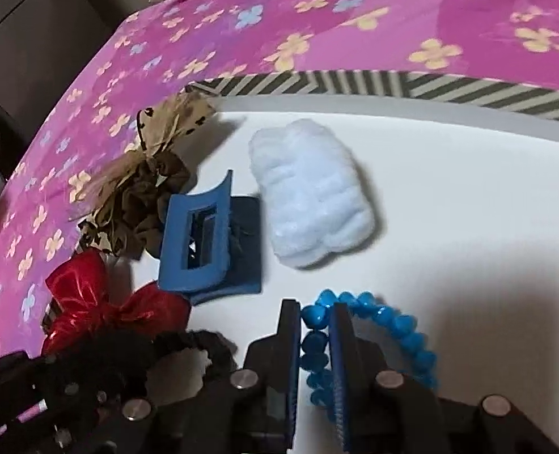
Question: what is distance of the spot at 246,224 to the camera
Answer: 199 millimetres

Question: Which is the more faraway one, the spot at 71,372 or the spot at 140,157?
Answer: the spot at 140,157

Question: What's the range from the camera to the spot at 511,238?
Answer: 135 millimetres

